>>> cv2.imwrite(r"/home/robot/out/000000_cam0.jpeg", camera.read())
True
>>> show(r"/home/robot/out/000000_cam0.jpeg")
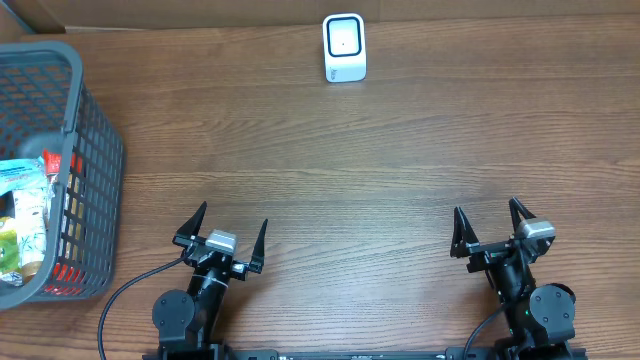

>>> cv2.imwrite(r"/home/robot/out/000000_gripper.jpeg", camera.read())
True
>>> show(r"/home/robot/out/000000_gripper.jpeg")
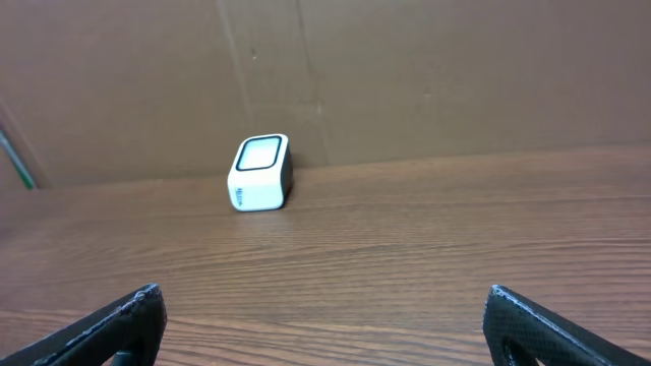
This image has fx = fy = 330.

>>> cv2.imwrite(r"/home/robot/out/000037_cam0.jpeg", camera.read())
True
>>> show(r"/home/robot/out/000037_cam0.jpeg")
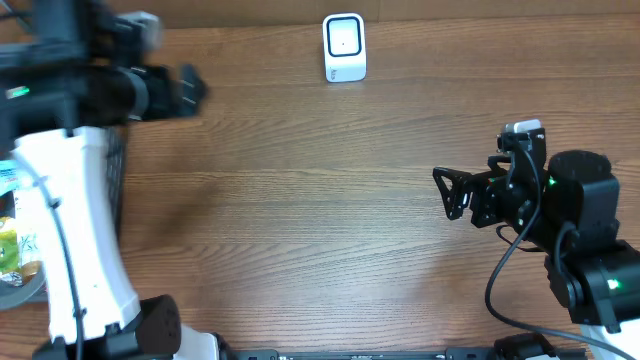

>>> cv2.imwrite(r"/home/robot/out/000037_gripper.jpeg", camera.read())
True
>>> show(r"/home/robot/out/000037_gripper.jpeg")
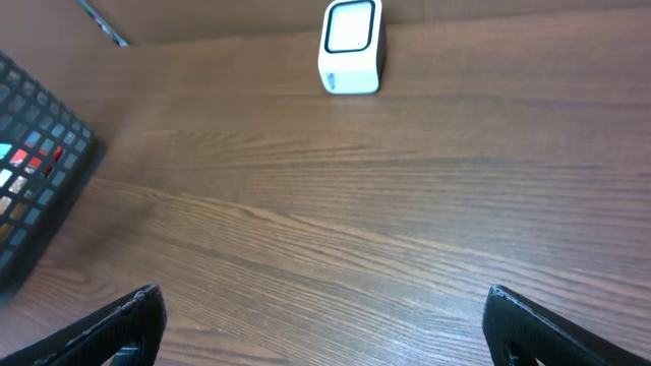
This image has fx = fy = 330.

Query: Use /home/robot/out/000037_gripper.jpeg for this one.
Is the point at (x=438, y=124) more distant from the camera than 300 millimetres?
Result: Yes.
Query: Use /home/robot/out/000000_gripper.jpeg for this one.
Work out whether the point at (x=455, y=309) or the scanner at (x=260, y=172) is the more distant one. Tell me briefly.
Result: Farther: the scanner at (x=260, y=172)
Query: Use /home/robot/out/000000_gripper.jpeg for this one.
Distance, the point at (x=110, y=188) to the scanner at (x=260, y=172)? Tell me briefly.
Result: approx 467 millimetres
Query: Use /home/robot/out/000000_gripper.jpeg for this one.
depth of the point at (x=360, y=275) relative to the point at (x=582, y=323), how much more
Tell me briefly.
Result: Depth difference is 97 millimetres.
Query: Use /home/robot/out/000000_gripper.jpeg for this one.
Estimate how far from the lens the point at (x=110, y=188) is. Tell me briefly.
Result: The camera is 764 millimetres from the point at (x=110, y=188).
